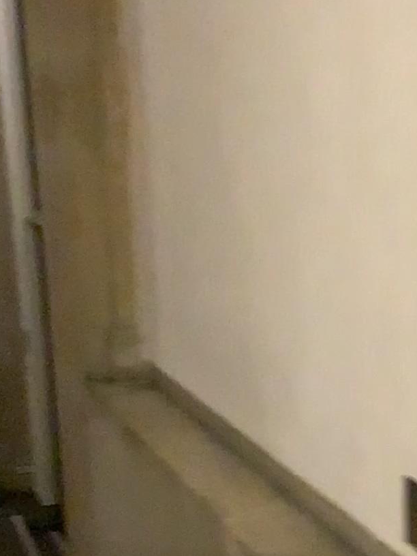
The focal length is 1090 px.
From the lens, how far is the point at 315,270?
11.7ft

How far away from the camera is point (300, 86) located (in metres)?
3.54

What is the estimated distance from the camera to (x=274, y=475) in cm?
414

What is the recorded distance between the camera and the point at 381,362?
3154 mm

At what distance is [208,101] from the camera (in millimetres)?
4420

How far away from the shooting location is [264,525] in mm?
3790

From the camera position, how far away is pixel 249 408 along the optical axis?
4286mm
